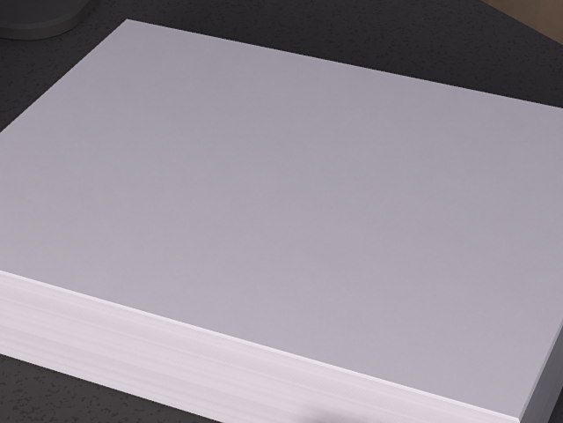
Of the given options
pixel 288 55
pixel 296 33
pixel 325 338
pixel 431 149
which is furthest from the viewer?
pixel 296 33

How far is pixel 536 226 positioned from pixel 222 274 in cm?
11.5

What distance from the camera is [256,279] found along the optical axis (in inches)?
19.17

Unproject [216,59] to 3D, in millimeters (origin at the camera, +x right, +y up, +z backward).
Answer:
(-28, 66, -611)

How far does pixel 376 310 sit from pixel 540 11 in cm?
63.1

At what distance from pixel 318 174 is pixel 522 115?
0.093 metres

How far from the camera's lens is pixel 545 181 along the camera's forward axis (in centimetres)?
53.2

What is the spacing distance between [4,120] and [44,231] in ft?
0.506

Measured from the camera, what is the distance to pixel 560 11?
1.036 m

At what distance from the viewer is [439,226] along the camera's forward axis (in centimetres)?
51.0

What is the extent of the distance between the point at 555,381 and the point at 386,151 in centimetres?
12.0

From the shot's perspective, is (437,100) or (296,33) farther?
(296,33)

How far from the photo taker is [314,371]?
0.455m

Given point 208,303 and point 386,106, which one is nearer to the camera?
point 208,303

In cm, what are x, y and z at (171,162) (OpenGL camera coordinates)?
(-4.3, 1.9, -54.7)

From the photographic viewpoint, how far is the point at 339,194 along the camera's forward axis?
52.7 centimetres

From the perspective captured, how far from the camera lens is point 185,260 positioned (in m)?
0.497

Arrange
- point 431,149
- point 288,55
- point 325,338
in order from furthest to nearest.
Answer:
point 288,55
point 431,149
point 325,338

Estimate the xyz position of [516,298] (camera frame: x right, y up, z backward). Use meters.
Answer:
(0.079, -0.029, -0.476)

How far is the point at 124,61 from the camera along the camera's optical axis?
0.612m

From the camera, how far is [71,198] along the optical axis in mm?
529

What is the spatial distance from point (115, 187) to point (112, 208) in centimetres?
1.4

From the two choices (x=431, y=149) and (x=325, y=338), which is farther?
(x=431, y=149)
